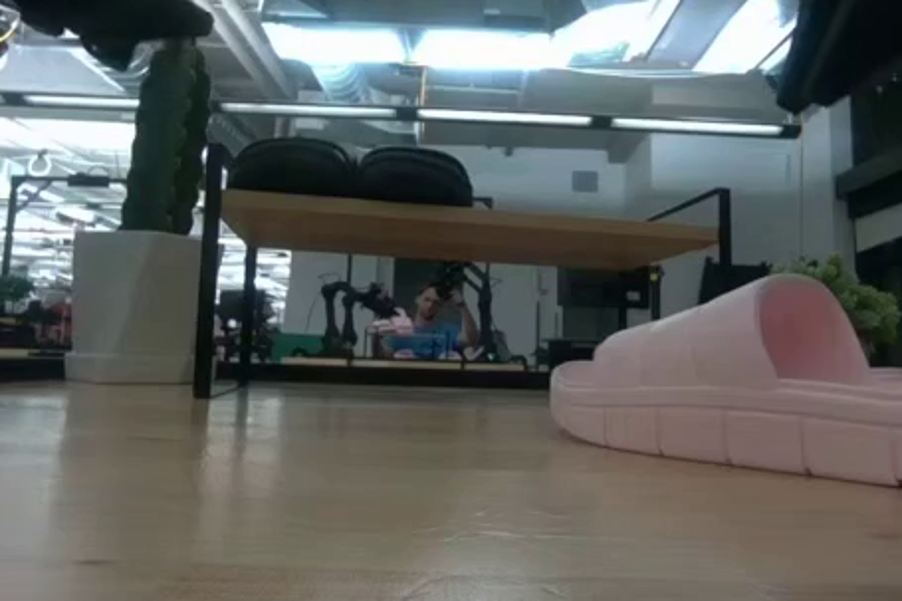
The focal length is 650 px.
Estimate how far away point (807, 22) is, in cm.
27.4
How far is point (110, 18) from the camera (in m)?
0.360
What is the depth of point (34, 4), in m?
0.373
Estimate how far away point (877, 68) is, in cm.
24.2
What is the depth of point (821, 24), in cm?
27.4
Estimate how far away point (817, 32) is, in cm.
27.4
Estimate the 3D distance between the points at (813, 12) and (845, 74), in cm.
4.6
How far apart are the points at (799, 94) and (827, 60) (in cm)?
3.1
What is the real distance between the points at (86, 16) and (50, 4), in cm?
1.7
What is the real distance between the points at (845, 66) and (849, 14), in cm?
1.8
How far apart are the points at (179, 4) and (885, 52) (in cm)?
35.7
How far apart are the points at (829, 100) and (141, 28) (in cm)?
35.9
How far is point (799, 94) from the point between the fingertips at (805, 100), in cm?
1.3
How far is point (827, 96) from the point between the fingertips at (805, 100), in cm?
1.6
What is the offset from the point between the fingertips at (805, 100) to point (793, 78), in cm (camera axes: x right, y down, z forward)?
0.0, -1.2, 1.0
